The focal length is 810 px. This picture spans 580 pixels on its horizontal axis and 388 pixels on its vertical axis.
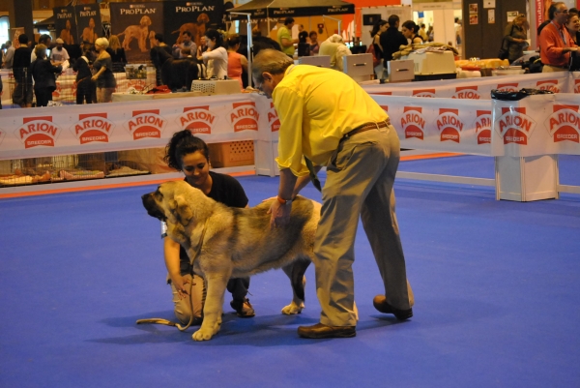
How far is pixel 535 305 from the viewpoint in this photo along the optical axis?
17.3ft

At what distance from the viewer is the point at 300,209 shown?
16.1 ft

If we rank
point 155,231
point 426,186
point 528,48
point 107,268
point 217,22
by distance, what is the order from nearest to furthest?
point 107,268, point 155,231, point 426,186, point 528,48, point 217,22

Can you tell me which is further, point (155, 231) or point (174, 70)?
point (174, 70)

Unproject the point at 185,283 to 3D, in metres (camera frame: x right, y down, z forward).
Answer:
(-0.65, 0.56, 5.07)

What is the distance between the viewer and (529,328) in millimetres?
4781

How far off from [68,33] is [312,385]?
85.1ft

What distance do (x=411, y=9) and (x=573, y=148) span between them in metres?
17.9

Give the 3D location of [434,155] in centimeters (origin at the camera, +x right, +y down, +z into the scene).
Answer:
(228, -61, 1288)

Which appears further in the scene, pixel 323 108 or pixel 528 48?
pixel 528 48

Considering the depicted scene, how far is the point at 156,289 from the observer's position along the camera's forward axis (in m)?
6.11

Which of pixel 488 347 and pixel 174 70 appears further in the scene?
pixel 174 70

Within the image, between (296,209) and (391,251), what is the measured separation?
0.62 metres

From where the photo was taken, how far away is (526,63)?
49.8 feet

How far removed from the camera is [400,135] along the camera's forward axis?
10.6 m

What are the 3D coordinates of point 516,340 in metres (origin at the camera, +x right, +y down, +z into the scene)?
(1.27, 0.82, 4.58)

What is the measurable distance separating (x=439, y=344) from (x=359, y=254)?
2451mm

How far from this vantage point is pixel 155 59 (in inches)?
669

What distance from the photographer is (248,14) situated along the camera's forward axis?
16578mm

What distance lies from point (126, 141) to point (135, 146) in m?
0.15

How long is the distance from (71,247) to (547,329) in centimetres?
473

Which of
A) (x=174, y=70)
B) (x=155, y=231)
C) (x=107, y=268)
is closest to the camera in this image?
(x=107, y=268)

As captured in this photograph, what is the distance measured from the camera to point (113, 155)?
38.5 feet
